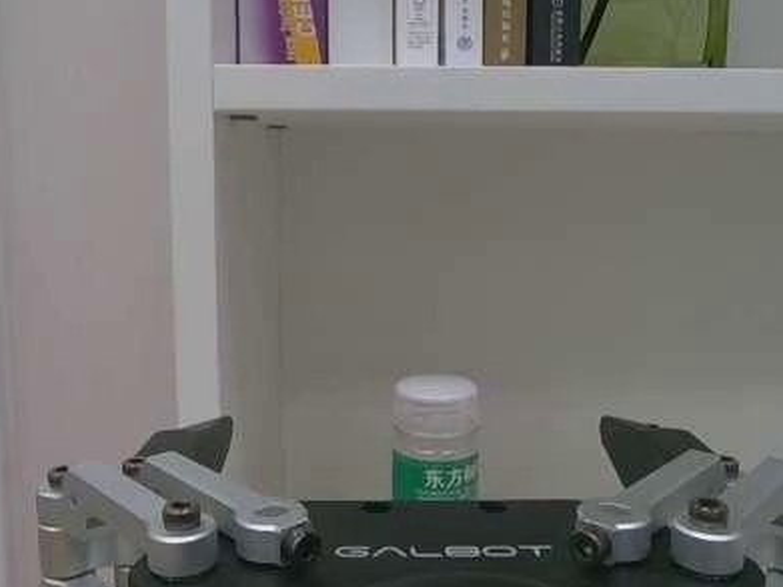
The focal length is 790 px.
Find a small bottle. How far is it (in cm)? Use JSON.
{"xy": [435, 443], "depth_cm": 35.3}
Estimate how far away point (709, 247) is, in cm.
56.8
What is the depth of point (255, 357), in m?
0.438
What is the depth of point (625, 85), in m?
0.317
